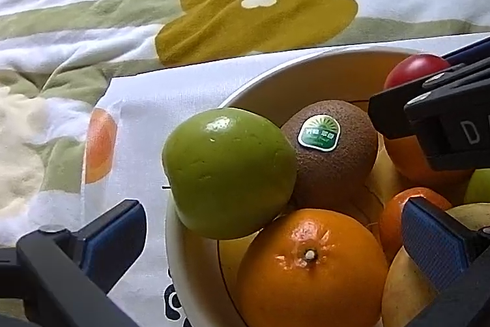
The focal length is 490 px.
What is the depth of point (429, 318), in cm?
6.9
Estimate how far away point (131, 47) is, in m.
0.622
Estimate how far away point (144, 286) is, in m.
0.213
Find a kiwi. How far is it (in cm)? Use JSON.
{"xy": [333, 163], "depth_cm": 21.5}
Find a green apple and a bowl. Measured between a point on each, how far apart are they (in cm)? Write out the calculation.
Green apple: pixel (229, 166), depth ≈ 18.1 cm
Bowl: pixel (203, 266), depth ≈ 19.5 cm
Gap across the image ≈ 4.7 cm
Depth gap = 19.5 - 18.1 = 1.4 cm
Distance = sqrt(gap across the image^2 + depth gap^2) = sqrt(4.7^2 + 1.4^2) = 4.9 cm
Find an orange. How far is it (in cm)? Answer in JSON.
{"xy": [312, 275], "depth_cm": 16.6}
